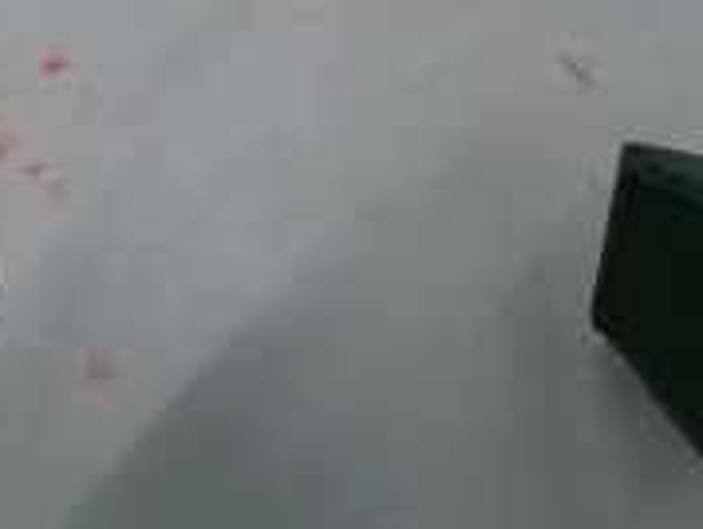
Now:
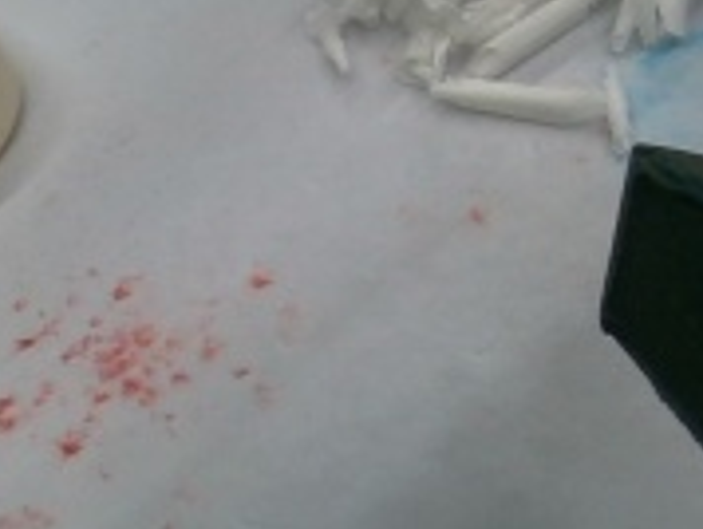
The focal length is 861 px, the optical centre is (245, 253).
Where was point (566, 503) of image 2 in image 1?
[402, 269]
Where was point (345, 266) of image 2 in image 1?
[151, 35]
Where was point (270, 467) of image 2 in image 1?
[71, 271]
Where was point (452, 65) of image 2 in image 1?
out of view
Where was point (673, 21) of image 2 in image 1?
out of view
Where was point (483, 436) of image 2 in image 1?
[309, 207]
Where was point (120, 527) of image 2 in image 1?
out of view
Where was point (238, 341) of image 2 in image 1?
[32, 134]
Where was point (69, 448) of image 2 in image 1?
out of view
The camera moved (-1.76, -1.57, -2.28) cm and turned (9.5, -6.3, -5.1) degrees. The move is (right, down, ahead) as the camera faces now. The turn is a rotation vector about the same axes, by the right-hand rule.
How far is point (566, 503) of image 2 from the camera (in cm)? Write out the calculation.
Match in image 1: (402, 269)
Lens distortion: small
Corrected for the turn = (402, 269) rotated by (-9.5, 6.3, 5.1) degrees = (498, 435)
Parallax in x = 498 − 566 = -68 px
Pixels from centre = 498 − 245 = 253 px
Depth = (focal length × move right − pixels from centre × move ahead) / parallax = (861 × (-1.76) − 253 × (-2.28)) / (-68) = (-1515.36 − (-576.84)) / (-68) = -938.52 / (-68) = 13.8 cm
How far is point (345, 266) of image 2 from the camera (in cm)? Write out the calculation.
Match in image 1: (151, 35)
Lens distortion: small
Corrected for the turn = (151, 35) rotated by (-9.5, 6.3, 5.1) degrees = (260, 180)
Parallax in y = 180 − 266 = -86 px
Pixels from centre = 180 − 253 = -73 px
Depth = (focal length × move down − pixels from centre × move ahead) / parallax = (861 × (-1.57) − (-73) × (-2.28)) / (-86) = (-1351.77 − 166.44) / (-86) = -1518.21 / (-86) = 17.7 cm
